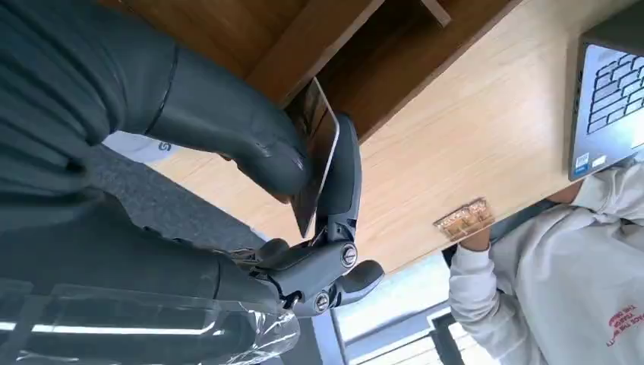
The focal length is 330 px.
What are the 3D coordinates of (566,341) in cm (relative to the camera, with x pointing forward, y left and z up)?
(69.8, -52.4, -33.7)

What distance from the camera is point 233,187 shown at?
0.331m

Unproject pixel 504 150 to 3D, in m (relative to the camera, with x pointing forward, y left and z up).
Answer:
(0.389, -0.217, 0.041)

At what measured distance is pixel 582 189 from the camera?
27.91 inches

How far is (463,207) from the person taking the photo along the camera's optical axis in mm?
470

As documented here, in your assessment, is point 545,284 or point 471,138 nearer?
point 471,138

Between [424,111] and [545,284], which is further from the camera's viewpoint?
[545,284]

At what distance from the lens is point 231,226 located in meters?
1.611

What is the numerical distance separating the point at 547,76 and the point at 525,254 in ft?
1.827

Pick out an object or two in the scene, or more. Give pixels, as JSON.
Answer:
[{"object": "card", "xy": [315, 156]}]

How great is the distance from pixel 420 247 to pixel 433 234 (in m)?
0.039

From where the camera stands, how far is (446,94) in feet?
0.998

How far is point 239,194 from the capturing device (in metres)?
0.340

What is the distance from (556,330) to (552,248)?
17.7 cm

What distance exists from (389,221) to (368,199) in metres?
0.071

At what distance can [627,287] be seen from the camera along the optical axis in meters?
0.679

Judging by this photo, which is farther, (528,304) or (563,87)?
(528,304)

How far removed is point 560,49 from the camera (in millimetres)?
294
